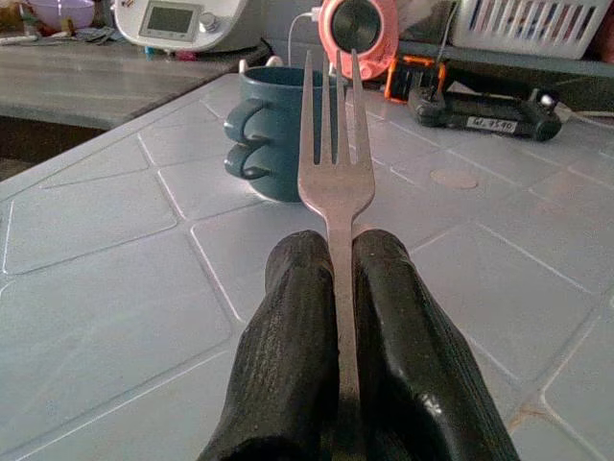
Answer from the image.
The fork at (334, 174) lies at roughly 12.0cm from the camera.
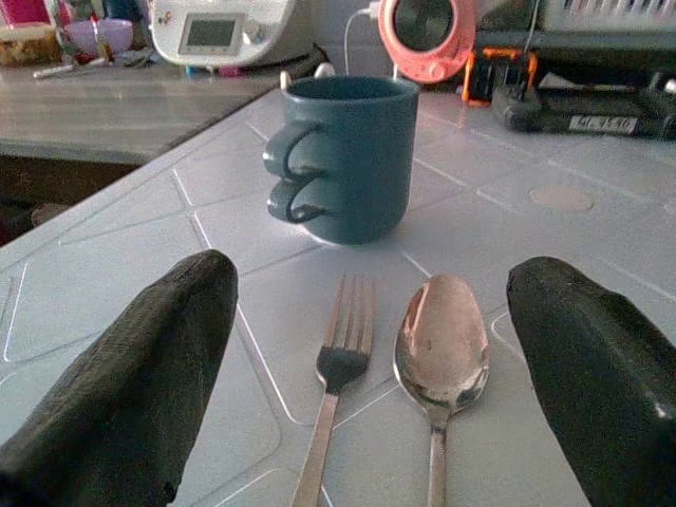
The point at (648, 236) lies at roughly 28.0cm from the camera.
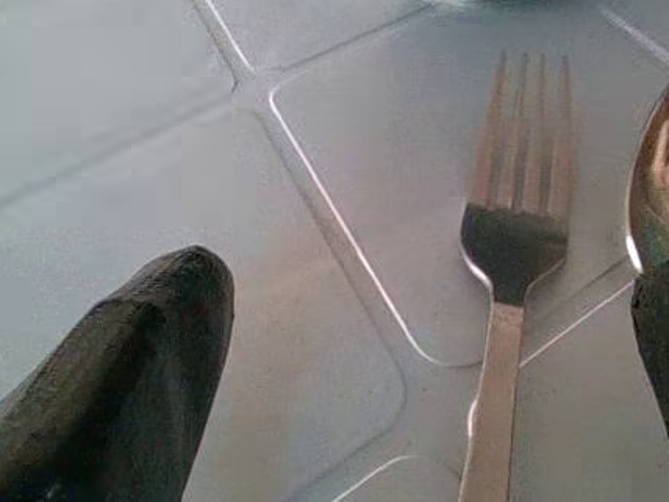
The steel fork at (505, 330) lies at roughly 11.9cm from the camera.
